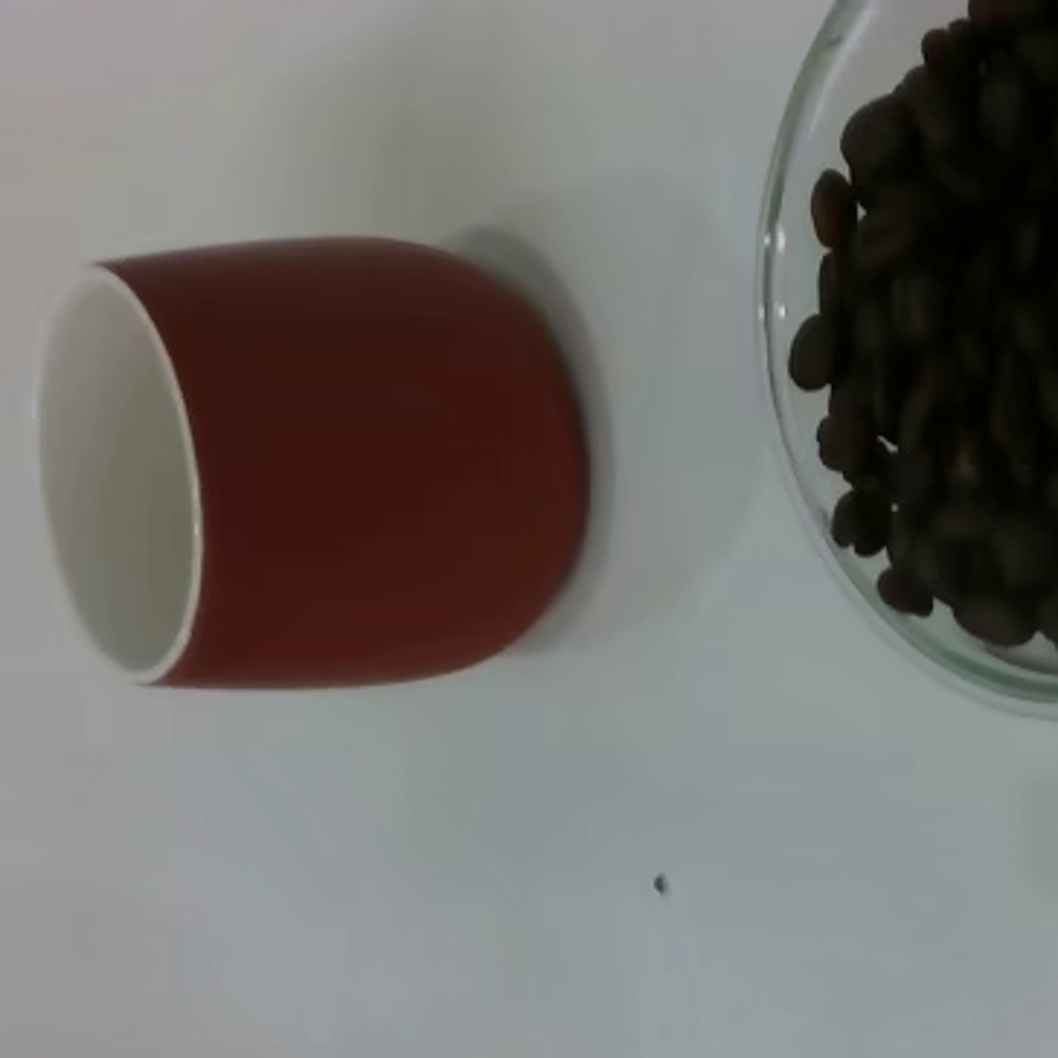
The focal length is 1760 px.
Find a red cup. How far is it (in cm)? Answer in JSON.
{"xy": [312, 457], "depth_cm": 32.9}
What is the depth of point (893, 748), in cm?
32.1
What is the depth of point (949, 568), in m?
0.204
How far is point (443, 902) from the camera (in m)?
0.448
